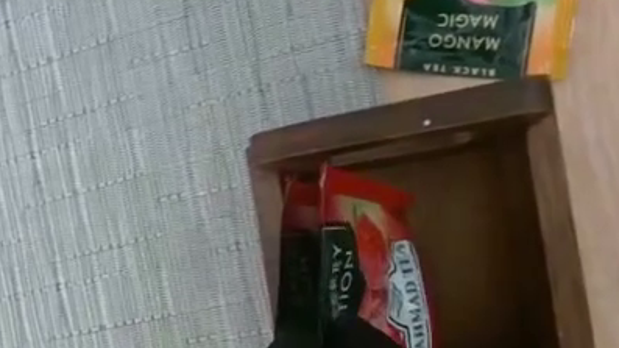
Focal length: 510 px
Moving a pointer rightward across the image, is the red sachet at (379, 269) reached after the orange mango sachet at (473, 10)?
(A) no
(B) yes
A
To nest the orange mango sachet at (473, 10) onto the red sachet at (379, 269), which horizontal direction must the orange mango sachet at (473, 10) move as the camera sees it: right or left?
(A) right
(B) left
B
